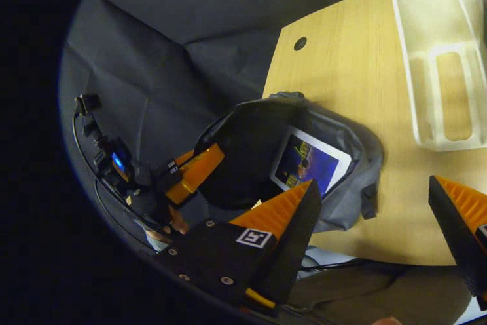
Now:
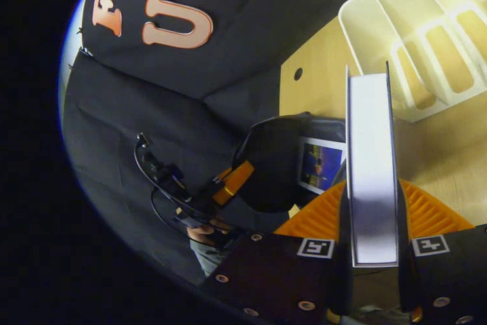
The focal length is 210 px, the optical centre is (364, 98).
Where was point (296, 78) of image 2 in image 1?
[296, 48]
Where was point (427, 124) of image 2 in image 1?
[454, 157]
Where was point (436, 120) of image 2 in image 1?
[467, 155]
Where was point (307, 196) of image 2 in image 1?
[275, 192]
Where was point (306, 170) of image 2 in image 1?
[284, 167]
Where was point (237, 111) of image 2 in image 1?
[220, 67]
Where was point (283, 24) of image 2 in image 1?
out of view
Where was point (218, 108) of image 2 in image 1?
[199, 60]
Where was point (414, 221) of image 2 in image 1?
on the gripper
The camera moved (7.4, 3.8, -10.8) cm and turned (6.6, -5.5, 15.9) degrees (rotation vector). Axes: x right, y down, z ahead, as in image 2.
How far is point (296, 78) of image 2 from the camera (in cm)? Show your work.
Match in image 1: (296, 48)
Lens distortion: too large to triangulate
Depth by eye ≈ 78.2 cm
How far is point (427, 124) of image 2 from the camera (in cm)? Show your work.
Match in image 1: (454, 157)
Lens distortion: too large to triangulate
Depth by eye ≈ 38.5 cm
